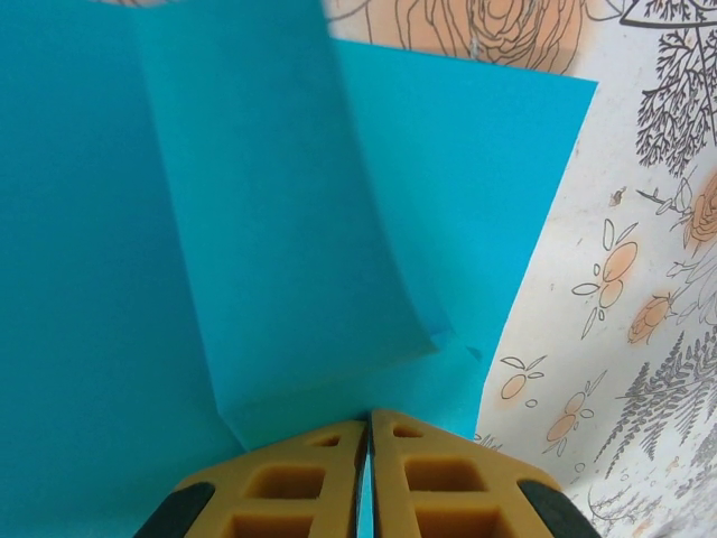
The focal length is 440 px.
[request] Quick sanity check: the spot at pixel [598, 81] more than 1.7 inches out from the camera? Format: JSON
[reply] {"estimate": true}
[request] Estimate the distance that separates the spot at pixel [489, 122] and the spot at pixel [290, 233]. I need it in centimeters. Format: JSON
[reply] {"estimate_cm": 3.6}
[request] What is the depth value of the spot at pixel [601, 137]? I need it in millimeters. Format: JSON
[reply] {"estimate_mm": 87}
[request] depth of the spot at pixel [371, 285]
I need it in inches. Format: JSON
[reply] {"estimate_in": 2.9}
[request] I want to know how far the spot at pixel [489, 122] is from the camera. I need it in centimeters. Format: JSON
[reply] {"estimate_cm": 7.0}
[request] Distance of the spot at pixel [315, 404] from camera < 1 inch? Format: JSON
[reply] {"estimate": false}
